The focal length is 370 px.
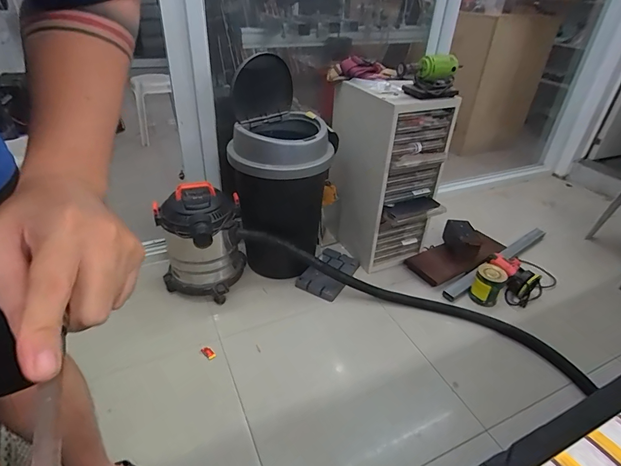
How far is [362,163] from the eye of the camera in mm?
1369

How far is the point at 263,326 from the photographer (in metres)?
1.439

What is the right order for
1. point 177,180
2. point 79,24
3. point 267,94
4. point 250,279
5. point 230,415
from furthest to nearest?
point 177,180, point 250,279, point 267,94, point 230,415, point 79,24

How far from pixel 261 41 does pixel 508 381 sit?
1.737 m

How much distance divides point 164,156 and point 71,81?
1.684 meters

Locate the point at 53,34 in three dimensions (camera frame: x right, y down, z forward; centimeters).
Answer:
(-23.4, -18.0, 33.7)

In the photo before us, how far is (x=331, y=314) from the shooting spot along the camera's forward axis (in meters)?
1.411

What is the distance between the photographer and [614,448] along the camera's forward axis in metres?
0.190

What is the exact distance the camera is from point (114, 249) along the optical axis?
25.4 cm

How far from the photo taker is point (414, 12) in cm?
239.0

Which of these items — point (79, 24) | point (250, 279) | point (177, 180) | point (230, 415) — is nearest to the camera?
point (79, 24)

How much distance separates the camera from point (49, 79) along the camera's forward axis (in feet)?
1.089

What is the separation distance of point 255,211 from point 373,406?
2.545 ft

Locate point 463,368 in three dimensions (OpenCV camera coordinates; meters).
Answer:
(0.506, 0.448, 1.231)

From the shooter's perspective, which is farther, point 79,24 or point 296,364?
point 296,364

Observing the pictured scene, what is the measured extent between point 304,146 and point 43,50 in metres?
0.926

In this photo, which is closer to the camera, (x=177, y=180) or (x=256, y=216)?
(x=256, y=216)

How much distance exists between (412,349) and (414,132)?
75.4cm

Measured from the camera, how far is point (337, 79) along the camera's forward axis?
4.619 feet

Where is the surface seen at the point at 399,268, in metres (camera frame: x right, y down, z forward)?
(0.393, 0.157, 1.638)

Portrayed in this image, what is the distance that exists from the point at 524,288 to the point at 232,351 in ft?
3.730

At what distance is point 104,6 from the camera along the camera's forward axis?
0.362 meters

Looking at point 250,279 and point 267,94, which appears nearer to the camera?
point 267,94
